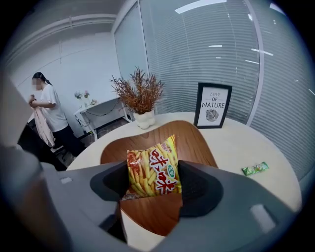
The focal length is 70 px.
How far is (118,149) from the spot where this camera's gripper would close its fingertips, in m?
0.113

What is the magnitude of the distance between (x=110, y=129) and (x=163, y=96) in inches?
61.94

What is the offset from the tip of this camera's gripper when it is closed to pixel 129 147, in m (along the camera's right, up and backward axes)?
(-0.069, -0.012, -0.092)

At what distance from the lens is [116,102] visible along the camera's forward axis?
1.686m

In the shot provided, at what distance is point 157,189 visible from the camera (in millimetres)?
67

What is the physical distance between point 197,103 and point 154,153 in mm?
274

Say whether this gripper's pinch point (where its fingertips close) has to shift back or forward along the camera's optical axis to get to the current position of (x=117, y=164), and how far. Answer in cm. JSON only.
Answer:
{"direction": "back", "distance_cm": 3.9}

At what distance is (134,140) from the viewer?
0.214m

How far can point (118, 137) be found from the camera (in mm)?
331

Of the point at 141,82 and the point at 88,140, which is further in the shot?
the point at 88,140

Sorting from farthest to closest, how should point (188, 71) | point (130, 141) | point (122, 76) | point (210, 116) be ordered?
point (122, 76)
point (188, 71)
point (210, 116)
point (130, 141)

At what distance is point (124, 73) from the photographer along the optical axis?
4.252ft

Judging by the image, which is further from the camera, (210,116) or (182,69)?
(182,69)

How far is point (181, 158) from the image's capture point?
18.8 centimetres

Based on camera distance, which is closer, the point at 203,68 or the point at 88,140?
the point at 203,68

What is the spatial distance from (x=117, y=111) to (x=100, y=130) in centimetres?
68.3

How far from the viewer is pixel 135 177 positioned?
72mm

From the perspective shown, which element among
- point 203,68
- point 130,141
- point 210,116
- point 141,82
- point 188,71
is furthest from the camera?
point 188,71

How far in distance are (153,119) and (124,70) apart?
154.1cm

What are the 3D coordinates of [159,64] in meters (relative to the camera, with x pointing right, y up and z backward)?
(0.031, 0.664, -0.694)

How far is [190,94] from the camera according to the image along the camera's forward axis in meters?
0.616

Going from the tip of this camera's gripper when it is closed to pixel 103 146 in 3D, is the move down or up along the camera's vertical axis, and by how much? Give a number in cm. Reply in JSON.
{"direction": "down", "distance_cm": 4.2}

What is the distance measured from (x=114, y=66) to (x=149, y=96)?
6.068 feet

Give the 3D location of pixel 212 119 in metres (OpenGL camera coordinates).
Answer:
(0.251, 0.023, -0.288)

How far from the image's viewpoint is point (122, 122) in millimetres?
1958

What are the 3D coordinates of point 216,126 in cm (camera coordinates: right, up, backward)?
(28.3, -0.8, -30.0)

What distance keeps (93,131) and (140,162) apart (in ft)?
6.393
